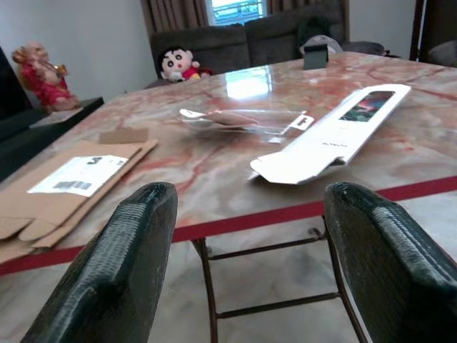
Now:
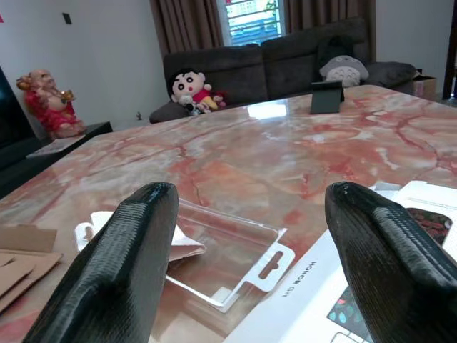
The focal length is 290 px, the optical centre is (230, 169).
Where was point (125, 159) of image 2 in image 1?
[161, 103]
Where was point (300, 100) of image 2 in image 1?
[291, 63]
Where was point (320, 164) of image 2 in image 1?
[318, 92]
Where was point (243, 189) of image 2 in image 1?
[268, 106]
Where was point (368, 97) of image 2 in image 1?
[346, 58]
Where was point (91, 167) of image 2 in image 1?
[133, 110]
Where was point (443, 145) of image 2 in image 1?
[397, 78]
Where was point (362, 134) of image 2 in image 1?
[344, 77]
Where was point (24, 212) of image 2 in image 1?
[99, 134]
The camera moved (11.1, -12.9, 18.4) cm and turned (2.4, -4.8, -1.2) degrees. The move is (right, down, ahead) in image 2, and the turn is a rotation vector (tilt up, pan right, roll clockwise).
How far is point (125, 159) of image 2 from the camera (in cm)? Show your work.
Same point in image 1: (161, 103)
Lens distortion: small
With the camera's turn undone = (161, 103) rotated by (-2.4, 4.8, 1.2) degrees = (188, 115)
Disparity in x = 188 - 125 = 63 px
Pixels from centre = 188 - 230 = -42 px
Depth = (focal length * move right - pixels from centre * move ahead) / disparity = (290 * 11.1 - (-42) * 18.4) / 63 = (3219 - (-772.8)) / 63 = 3991.8 / 63 = 63.4 cm
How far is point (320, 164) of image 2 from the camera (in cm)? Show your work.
Same point in image 1: (318, 92)
Lens distortion: small
With the camera's turn undone = (318, 92) rotated by (-2.4, 4.8, 1.2) degrees = (346, 105)
Disparity in y = 105 - 164 = -59 px
Pixels from centre = 105 - 169 = -64 px
Depth = (focal length * move down - pixels from centre * move ahead) / disparity = (290 * (-12.9) - (-64) * 18.4) / (-59) = (-3741 - (-1177.6)) / (-59) = -2563.4 / (-59) = 43.4 cm
